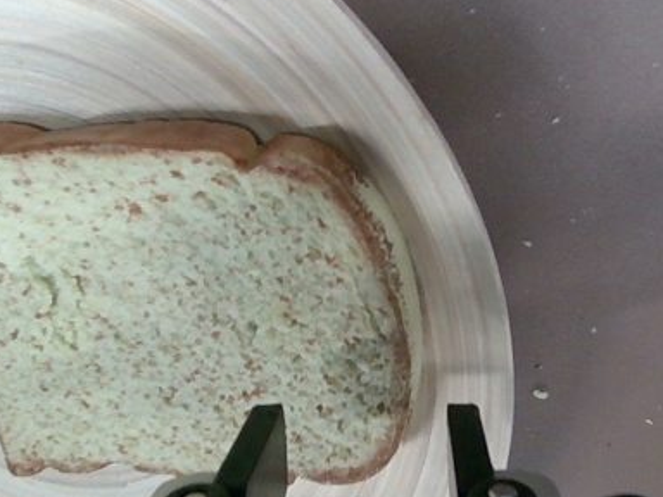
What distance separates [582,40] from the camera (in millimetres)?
172

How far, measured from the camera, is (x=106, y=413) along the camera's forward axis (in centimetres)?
20.8

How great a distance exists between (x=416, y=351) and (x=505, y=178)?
0.058 metres

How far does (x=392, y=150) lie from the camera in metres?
0.156

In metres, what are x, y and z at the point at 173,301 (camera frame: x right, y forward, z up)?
(-0.041, 0.184, -0.014)

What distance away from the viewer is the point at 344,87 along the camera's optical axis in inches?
6.01

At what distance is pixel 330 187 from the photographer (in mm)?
155

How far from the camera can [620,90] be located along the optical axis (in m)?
0.176

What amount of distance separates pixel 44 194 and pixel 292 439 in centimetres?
9.3

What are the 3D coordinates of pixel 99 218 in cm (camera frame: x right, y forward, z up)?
(-5.9, 17.8, 0.8)

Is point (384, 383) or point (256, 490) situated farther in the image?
point (384, 383)

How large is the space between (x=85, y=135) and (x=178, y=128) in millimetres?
24

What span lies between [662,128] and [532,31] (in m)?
0.046

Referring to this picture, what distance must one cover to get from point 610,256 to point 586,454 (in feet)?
0.255

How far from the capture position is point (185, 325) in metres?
0.187

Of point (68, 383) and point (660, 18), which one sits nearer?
point (660, 18)

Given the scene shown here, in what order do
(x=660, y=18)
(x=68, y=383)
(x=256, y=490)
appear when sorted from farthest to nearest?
(x=68, y=383), (x=660, y=18), (x=256, y=490)

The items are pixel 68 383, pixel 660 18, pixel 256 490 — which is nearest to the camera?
pixel 256 490

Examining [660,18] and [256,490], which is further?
[660,18]

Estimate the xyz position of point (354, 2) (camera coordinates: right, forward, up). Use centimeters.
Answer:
(0.6, 18.1, 6.8)

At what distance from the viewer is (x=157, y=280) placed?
18.3 cm

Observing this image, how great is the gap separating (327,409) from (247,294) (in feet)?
0.128

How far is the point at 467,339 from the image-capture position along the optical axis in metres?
0.170
